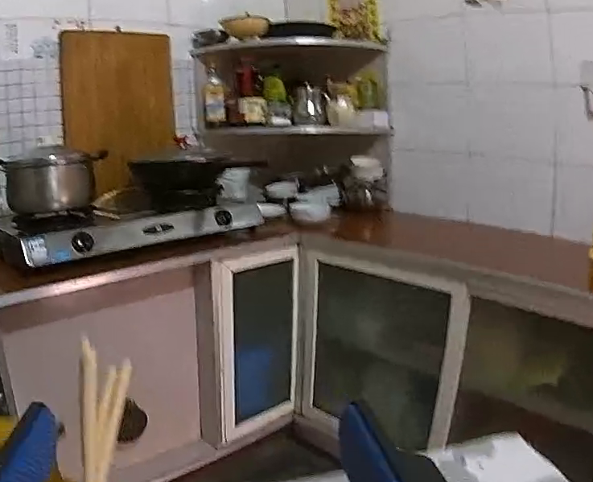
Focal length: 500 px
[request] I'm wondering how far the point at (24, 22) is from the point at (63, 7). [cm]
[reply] Approx. 15.4 centimetres.
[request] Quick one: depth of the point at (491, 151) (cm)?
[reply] Approx. 161.7 centimetres.
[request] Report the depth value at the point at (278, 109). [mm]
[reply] Approx. 1816 millimetres.
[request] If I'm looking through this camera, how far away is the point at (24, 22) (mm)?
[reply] Approx. 1315 millimetres.
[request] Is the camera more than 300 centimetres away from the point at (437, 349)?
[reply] Nope.
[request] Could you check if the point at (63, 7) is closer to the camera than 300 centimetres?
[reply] Yep.
